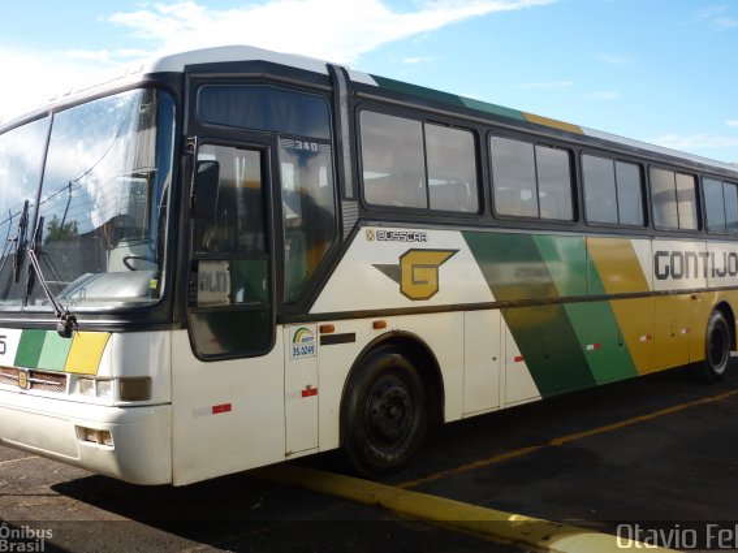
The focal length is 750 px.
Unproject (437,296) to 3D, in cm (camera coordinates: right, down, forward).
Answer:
(62, 18, 681)

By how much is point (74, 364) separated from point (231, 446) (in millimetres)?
1146

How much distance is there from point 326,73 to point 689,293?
7120mm

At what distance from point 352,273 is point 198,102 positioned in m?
1.81

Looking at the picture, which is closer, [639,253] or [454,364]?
[454,364]

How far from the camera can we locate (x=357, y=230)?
612 cm

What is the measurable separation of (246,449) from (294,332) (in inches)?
35.6

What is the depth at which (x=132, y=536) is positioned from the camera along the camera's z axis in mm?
5016

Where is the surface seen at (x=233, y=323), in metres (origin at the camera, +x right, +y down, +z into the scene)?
(-0.92, 0.32, 5.13)

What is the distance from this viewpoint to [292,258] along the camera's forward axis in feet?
18.4

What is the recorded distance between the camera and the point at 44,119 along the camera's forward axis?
5750mm

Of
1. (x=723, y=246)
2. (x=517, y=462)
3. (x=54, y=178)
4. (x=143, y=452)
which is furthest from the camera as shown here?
(x=723, y=246)

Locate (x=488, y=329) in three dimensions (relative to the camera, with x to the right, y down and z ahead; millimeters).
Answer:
(1167, 520, 7347)

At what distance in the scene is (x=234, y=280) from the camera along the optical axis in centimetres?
518

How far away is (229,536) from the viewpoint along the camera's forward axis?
5.00 m

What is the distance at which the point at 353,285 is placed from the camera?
6044mm

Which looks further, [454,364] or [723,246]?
[723,246]

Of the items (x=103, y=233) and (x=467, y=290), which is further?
(x=467, y=290)

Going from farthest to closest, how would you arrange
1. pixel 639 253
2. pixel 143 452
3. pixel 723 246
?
pixel 723 246 > pixel 639 253 > pixel 143 452

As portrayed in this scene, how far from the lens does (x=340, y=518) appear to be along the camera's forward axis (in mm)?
5345

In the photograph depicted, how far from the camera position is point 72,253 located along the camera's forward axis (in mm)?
5188

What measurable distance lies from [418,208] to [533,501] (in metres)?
2.64
